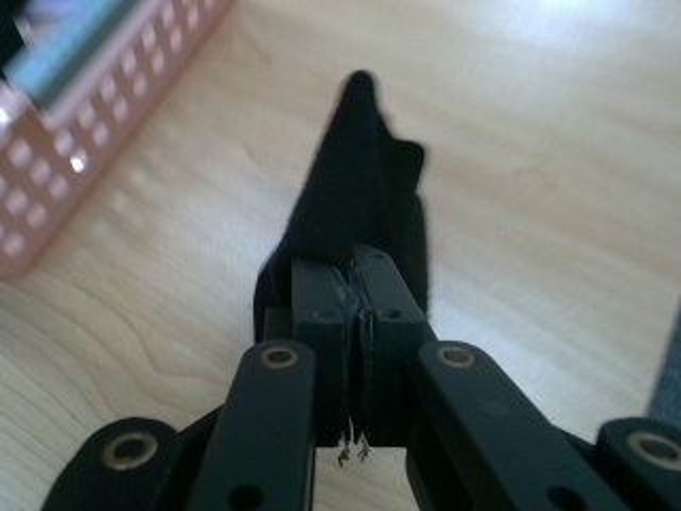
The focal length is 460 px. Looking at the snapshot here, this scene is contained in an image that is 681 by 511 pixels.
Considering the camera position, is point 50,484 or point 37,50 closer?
point 37,50

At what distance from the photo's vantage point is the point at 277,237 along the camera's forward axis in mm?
215

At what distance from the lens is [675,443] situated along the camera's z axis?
5.9 centimetres

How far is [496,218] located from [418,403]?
0.550ft

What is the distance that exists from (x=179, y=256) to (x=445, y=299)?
12.3 cm

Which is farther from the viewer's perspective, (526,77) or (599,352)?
(526,77)

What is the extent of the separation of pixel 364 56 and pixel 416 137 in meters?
0.05

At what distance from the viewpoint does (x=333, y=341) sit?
80 millimetres

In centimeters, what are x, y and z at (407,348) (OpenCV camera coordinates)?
(1.1, 1.5, 7.9)

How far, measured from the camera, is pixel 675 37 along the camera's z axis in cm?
26.2

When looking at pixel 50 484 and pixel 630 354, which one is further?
pixel 630 354

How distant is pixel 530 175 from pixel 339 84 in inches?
4.16

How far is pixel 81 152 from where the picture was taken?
0.19 m

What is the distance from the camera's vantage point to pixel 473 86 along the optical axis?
9.67 inches

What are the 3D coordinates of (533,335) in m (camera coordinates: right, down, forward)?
(0.084, 0.035, 0.212)

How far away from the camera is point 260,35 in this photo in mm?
246

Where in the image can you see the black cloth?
[364,192]

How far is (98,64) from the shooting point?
0.16m
